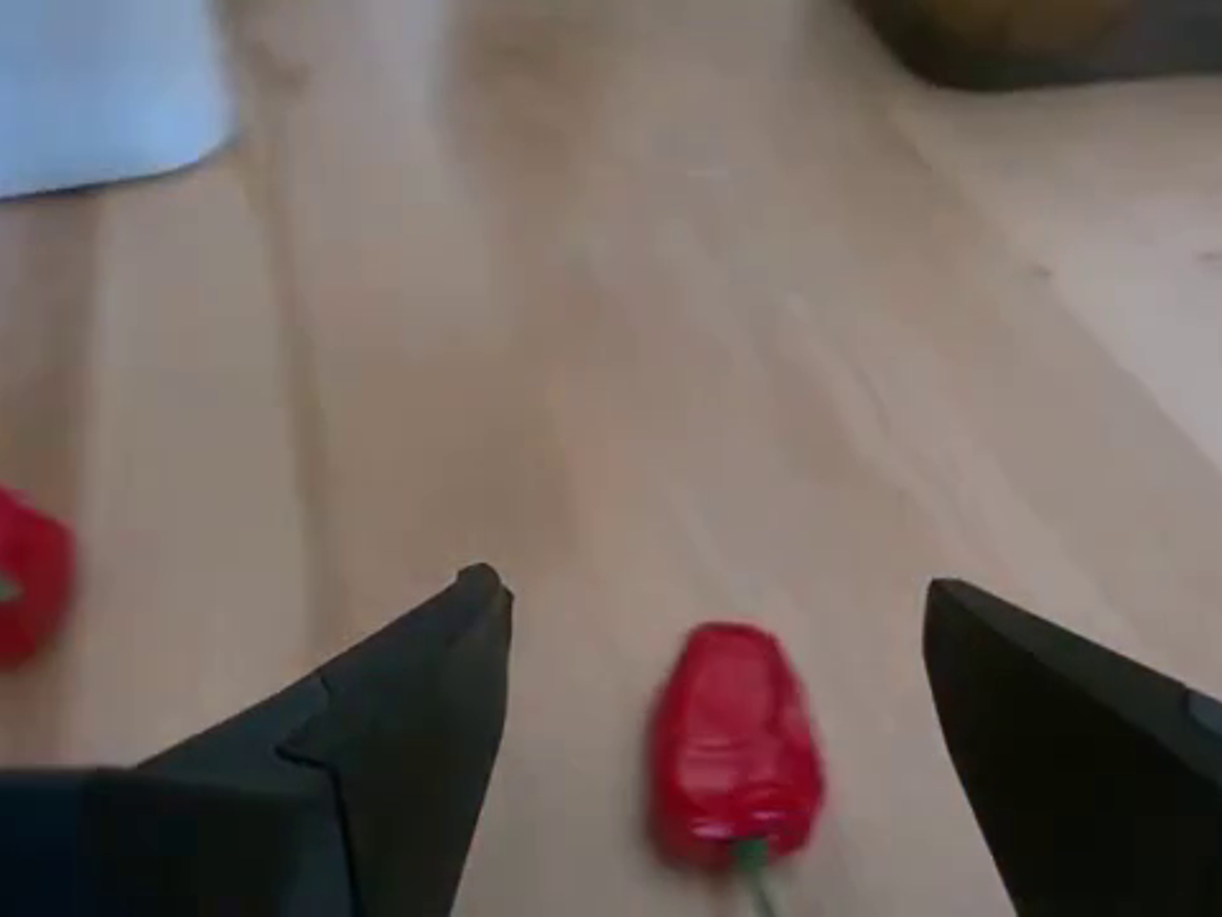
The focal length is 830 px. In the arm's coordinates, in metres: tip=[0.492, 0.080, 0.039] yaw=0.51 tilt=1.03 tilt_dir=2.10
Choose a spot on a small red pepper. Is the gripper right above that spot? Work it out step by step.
Small red pepper: at (739, 788)
Going straight down, the gripper lands at: (725, 670)
Error right in the image ≈ 0.001 m
Error up in the image ≈ -0.017 m
Image right, in the arm's axes = (cos(yaw), sin(yaw)) = (cos(0.51), sin(0.51)) = (0.873, 0.488)
Image up, in the arm's axes = (-sin(yaw), cos(yaw)) = (-0.488, 0.873)
Move = error right × image right + error up × image up = 0.001 × (0.873, 0.488) + (-0.017) × (-0.488, 0.873) = (0.009, -0.014) m
Goal = tip + move = (0.492, 0.080) + (0.009, -0.014) = (0.501, 0.066) m
Length of the move = √(0.009² + (-0.014)²) = 0.017 m
Lined up (within 0.02 m)? 0.017 < 0.02, so yes
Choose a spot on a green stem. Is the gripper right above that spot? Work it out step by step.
Green stem: at (752, 849)
Going straight down, the gripper lands at: (725, 670)
Error right in the image ≈ 0.003 m
Error up in the image ≈ -0.023 m
Image right, in the arm's axes = (cos(yaw), sin(yaw)) = (cos(0.51), sin(0.51)) = (0.873, 0.488)
Image up, in the arm's axes = (-sin(yaw), cos(yaw)) = (-0.488, 0.873)
Move = error right × image right + error up × image up = 0.003 × (0.873, 0.488) + (-0.023) × (-0.488, 0.873) = (0.014, -0.019) m
Goal = tip + move = (0.492, 0.080) + (0.014, -0.019) = (0.506, 0.061) m
Length of the move = √(0.014² + (-0.019)²) = 0.024 m
Lined up (within 0.02 m)? 0.024 ≥ 0.02, so no
